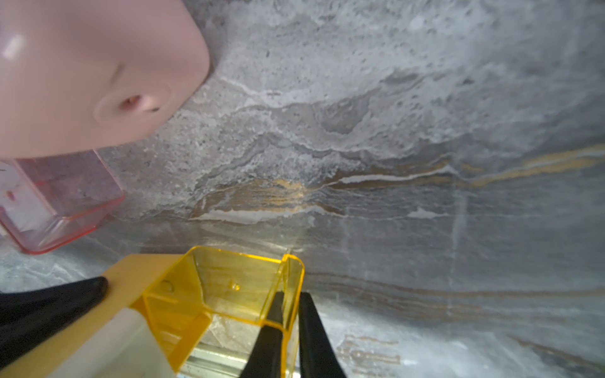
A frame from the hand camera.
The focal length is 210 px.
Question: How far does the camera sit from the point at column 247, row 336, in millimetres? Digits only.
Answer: 129

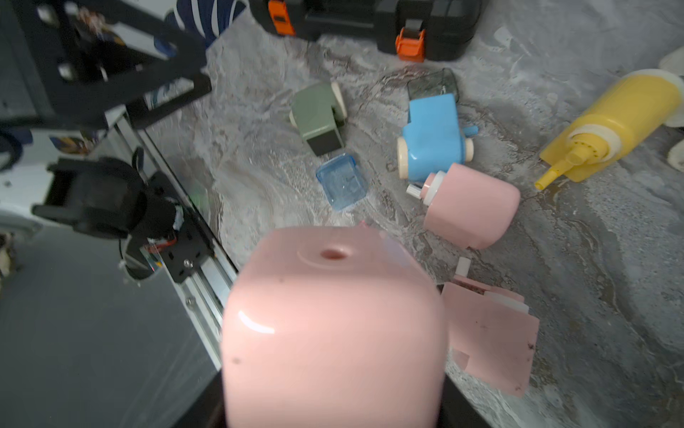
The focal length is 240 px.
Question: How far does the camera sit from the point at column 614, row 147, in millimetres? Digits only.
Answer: 203

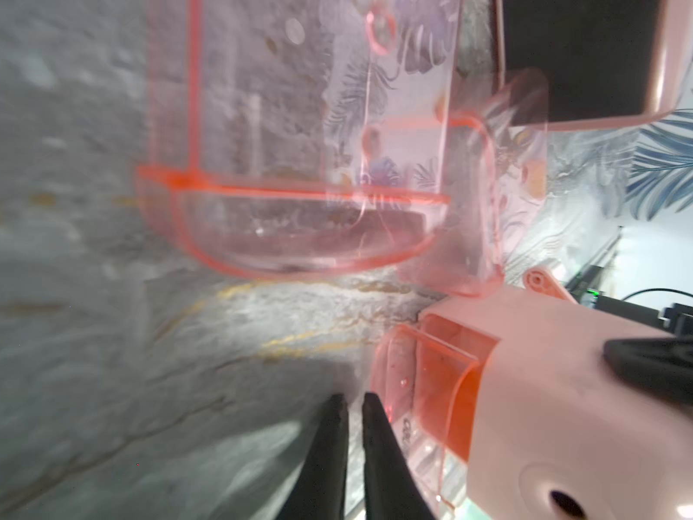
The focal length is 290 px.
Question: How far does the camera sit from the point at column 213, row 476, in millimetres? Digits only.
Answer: 73

